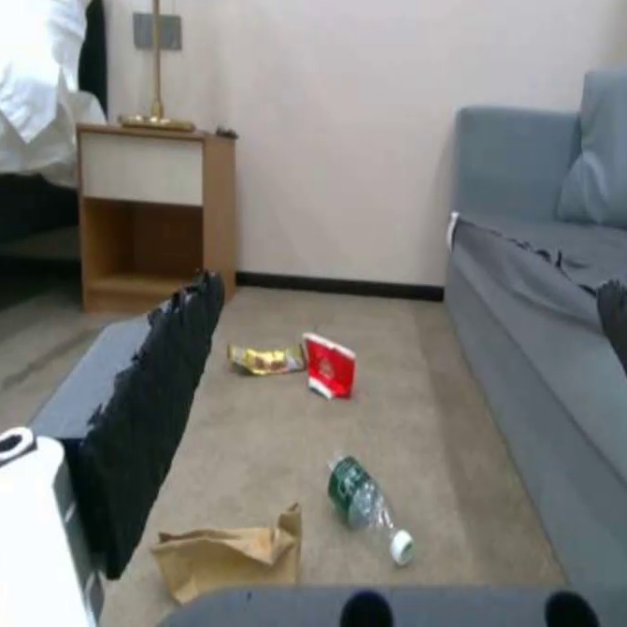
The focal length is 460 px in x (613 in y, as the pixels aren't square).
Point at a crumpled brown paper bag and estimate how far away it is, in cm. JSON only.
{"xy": [228, 551], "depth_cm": 56.1}
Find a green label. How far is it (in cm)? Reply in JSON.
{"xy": [346, 483], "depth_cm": 69.3}
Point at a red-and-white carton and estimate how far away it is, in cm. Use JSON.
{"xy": [329, 364], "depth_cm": 108.9}
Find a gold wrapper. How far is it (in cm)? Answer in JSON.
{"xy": [265, 359], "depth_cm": 119.0}
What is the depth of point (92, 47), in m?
1.647
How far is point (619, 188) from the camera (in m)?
1.317
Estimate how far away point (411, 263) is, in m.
1.831
